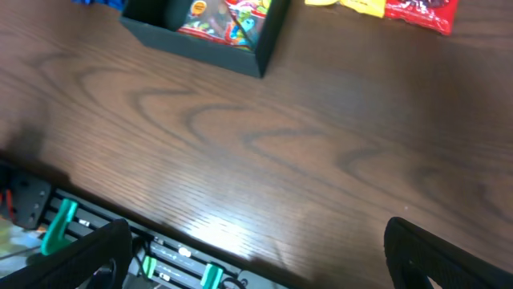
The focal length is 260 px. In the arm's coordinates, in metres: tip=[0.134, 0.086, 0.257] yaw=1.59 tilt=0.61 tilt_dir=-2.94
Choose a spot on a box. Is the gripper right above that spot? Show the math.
Box: pixel (152, 17)
Spot straight below the gripper: (280, 202)
Error right in the picture ~ -0.193 m
Error up in the picture ~ 0.280 m
Picture right, in the arm's axes = (cos(yaw), sin(yaw)) = (cos(1.59), sin(1.59)) = (-0.019, 1.000)
Picture up, in the arm's axes = (-sin(yaw), cos(yaw)) = (-1.000, -0.019)
Move = error right * picture right + error up * picture up = -0.193 * (-0.019, 1.000) + 0.280 * (-1.000, -0.019) = (-0.276, -0.198) m
Goal = tip + move = (0.134, 0.086) + (-0.276, -0.198) = (-0.142, -0.112) m
Length of the move = sqrt((-0.276)**2 + (-0.198)**2) = 0.340 m
Lined up (within 0.02 m)? 0.340 >= 0.02, so no
